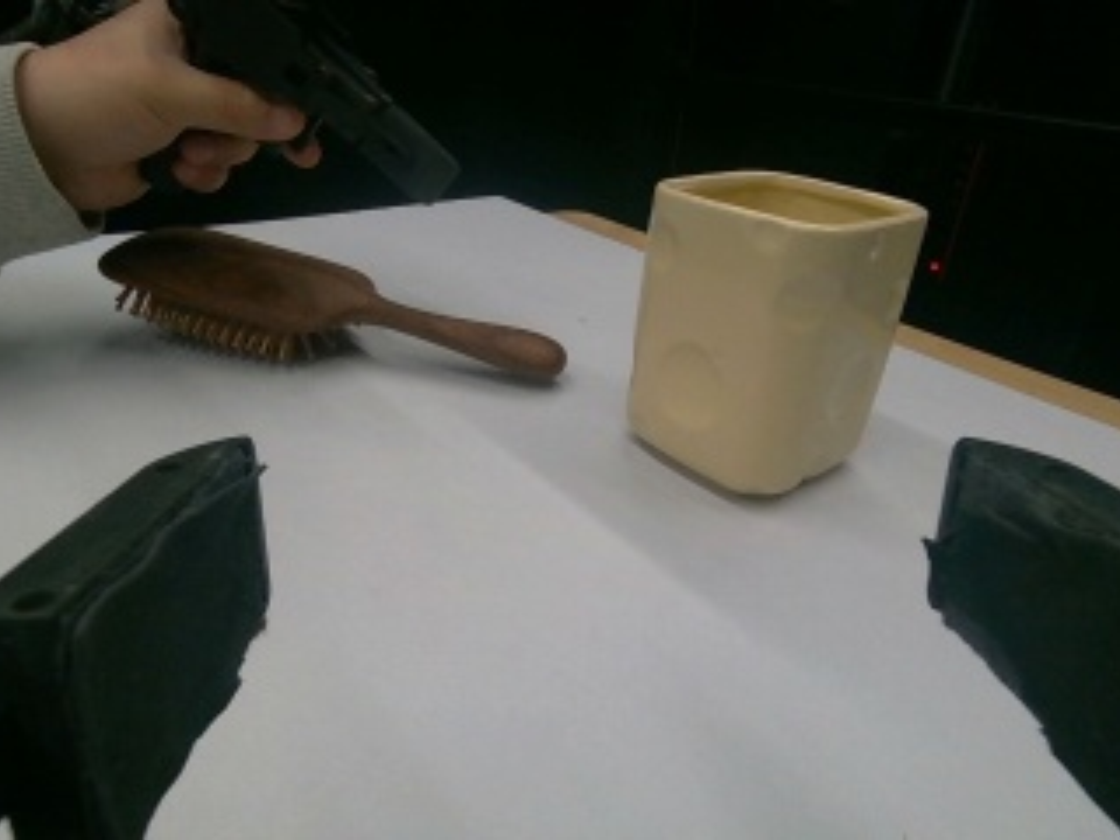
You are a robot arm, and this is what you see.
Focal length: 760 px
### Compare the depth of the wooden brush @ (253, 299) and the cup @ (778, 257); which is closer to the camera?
the cup

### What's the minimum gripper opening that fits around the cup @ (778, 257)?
approximately 93 mm

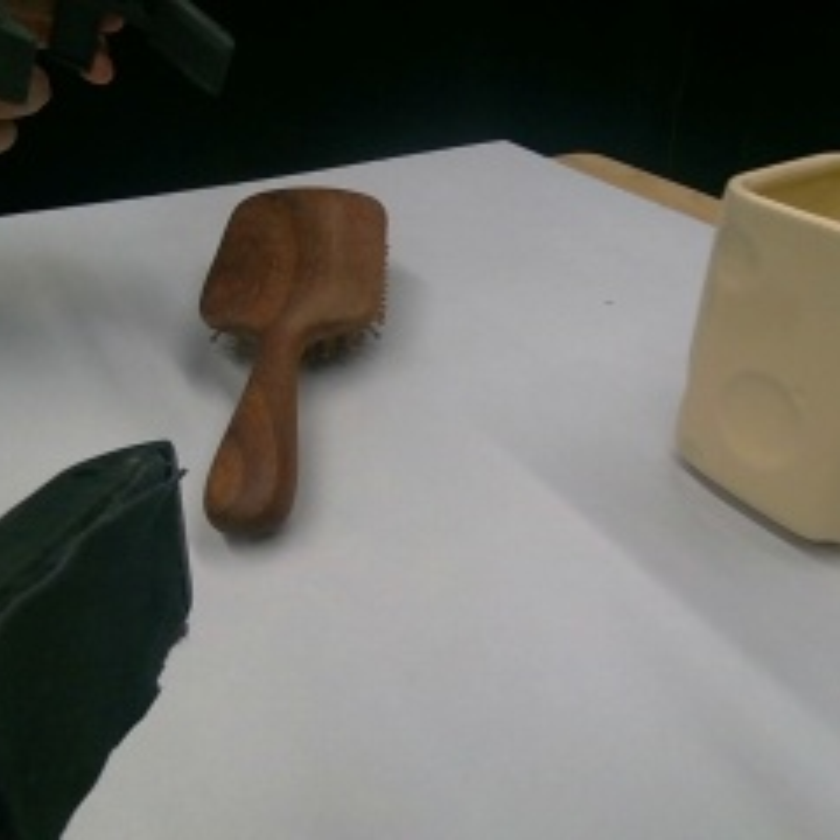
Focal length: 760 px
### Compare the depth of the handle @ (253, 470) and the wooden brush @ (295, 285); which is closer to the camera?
the handle

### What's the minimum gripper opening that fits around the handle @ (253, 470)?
approximately 25 mm

